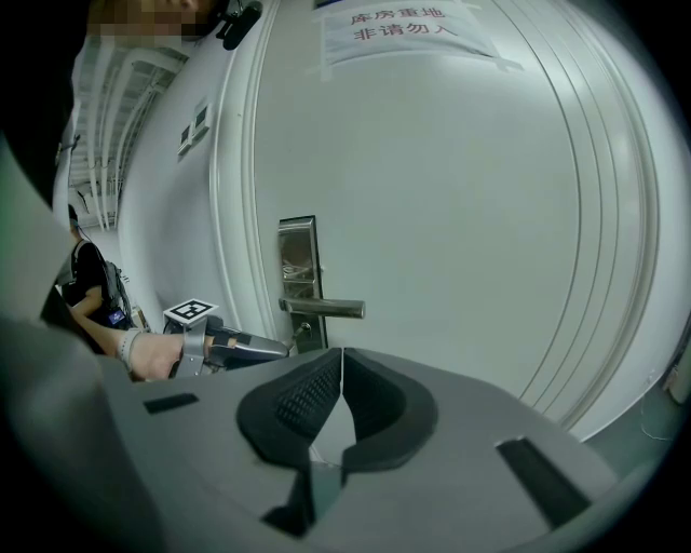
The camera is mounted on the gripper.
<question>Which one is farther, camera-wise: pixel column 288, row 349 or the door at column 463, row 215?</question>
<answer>Pixel column 288, row 349</answer>
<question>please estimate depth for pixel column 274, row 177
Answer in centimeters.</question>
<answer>25.2 centimeters</answer>
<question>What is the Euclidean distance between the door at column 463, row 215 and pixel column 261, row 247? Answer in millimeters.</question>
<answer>341 millimeters</answer>
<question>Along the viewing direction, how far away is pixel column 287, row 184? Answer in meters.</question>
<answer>0.247 meters</answer>
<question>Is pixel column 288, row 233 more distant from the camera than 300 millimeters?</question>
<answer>No</answer>
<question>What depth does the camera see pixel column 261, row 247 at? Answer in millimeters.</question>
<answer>296 millimeters</answer>
